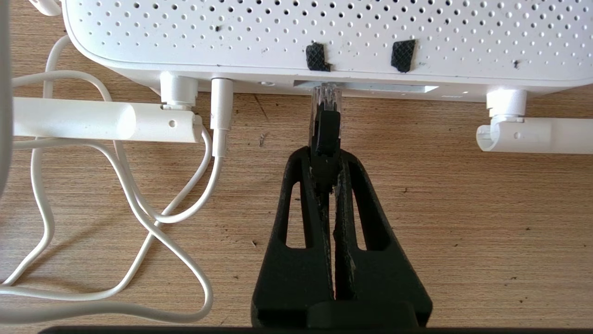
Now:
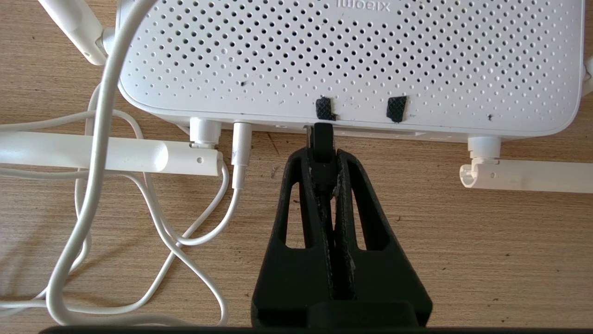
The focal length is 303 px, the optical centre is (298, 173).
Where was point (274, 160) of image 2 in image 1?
[262, 126]
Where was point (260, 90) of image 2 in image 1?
[238, 36]
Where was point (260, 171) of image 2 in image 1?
[246, 139]
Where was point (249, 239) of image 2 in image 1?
[236, 216]
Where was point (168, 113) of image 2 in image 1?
[131, 67]
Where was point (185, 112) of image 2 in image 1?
[151, 65]
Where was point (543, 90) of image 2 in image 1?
[583, 29]
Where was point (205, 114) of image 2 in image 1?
[175, 67]
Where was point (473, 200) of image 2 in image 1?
[489, 168]
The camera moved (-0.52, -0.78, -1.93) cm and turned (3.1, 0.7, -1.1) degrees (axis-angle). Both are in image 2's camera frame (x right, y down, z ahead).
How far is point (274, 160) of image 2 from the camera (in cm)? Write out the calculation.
In image 1: (262, 126)
Lens distortion: small
With the camera's turn undone = (262, 126) rotated by (-3.1, -0.7, 1.1) degrees = (259, 142)
Disparity in y = 142 - 160 = -18 px
Pixels from centre = 142 - 173 = -31 px
Depth = (focal length × move down - pixels from centre × move ahead) / disparity = (303 × (-0.78) - (-31) × (-1.93)) / (-18) = (-236.34 - 59.83) / (-18) = -296.17 / (-18) = 16.5 cm
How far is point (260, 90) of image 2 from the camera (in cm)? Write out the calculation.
In image 1: (238, 36)
Lens distortion: small
With the camera's turn undone = (238, 36) rotated by (-3.1, -0.7, 1.1) degrees = (238, 54)
Disparity in y = 54 - 90 = -36 px
Pixels from centre = 54 - 173 = -119 px
Depth = (focal length × move down - pixels from centre × move ahead) / disparity = (303 × (-0.78) - (-119) × (-1.93)) / (-36) = (-236.34 - 229.67) / (-36) = -466.01 / (-36) = 12.9 cm
